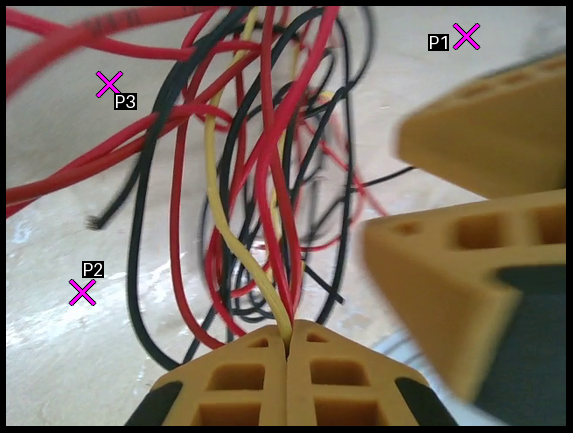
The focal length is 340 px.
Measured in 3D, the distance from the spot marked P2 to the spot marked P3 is 9.9 cm.
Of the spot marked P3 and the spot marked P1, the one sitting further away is the spot marked P1.
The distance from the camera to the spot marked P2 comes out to 16.4 cm.
